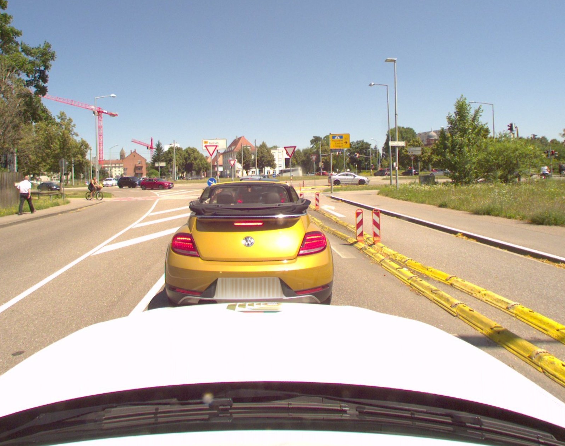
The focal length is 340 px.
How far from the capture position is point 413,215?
11.7 meters

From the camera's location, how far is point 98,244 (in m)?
7.93

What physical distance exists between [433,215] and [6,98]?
67.8 ft

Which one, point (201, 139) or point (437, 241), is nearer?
point (437, 241)

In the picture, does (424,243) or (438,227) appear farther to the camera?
(438,227)

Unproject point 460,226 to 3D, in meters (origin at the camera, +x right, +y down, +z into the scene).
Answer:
(4.46, 0.02, 9.36)

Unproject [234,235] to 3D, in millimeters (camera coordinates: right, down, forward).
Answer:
(-507, 112, 3526)

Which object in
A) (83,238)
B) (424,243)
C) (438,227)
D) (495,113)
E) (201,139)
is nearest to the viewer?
(424,243)

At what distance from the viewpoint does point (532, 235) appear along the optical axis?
793 centimetres

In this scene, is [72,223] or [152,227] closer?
[152,227]

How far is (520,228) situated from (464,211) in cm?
357

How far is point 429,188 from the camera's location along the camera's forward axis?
20.5m

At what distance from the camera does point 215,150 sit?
20.8m

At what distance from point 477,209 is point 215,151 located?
558 inches

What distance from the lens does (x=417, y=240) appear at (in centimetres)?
811

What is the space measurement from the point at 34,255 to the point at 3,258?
620 millimetres

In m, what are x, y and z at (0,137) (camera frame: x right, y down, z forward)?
(-14.47, -4.28, 15.85)

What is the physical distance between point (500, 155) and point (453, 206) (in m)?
14.9

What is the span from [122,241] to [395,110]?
18.0 m

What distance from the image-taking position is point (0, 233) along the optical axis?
10.3 meters

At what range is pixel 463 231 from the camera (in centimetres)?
870

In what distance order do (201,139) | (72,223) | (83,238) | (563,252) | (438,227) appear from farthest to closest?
(201,139)
(72,223)
(438,227)
(83,238)
(563,252)

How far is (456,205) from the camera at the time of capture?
13010 millimetres
